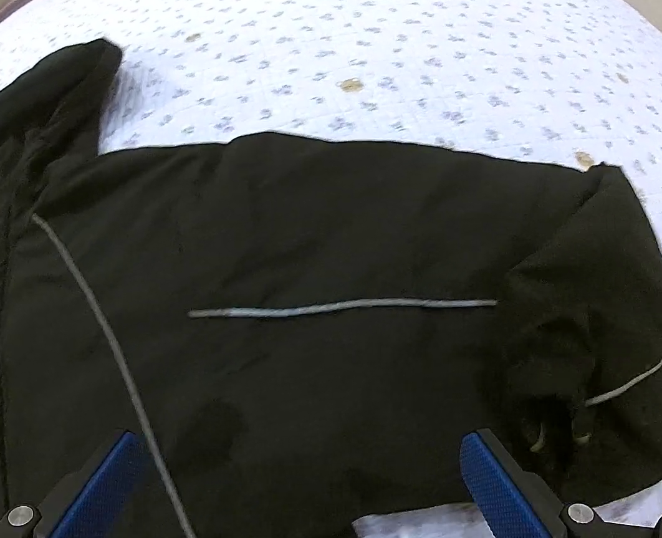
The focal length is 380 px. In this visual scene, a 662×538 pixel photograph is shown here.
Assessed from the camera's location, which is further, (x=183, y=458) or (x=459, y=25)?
(x=459, y=25)

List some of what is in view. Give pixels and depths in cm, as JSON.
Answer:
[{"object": "black hooded jacket", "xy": [287, 242], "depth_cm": 19.9}, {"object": "flower-print bedsheet", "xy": [374, 50], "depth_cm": 32.6}]

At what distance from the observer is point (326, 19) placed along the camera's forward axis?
0.366m

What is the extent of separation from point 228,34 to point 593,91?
0.397m

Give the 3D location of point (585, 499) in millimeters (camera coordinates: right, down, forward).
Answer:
(131, 108, 135)

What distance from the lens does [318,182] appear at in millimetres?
215

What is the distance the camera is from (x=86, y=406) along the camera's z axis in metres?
0.170

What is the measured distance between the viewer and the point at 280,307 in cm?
18.9

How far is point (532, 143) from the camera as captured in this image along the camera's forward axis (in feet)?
0.864

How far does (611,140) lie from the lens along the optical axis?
0.263 meters

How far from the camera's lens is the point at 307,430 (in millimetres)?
164

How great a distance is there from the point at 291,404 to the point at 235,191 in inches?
4.97

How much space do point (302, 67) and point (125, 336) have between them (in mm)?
279

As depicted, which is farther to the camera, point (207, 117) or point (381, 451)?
point (207, 117)

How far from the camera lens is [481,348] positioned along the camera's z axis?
0.583 feet

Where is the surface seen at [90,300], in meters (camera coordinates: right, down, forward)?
(-0.144, 0.015, 0.200)

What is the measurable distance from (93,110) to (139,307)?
0.256 metres

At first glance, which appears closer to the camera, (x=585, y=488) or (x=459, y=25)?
(x=585, y=488)
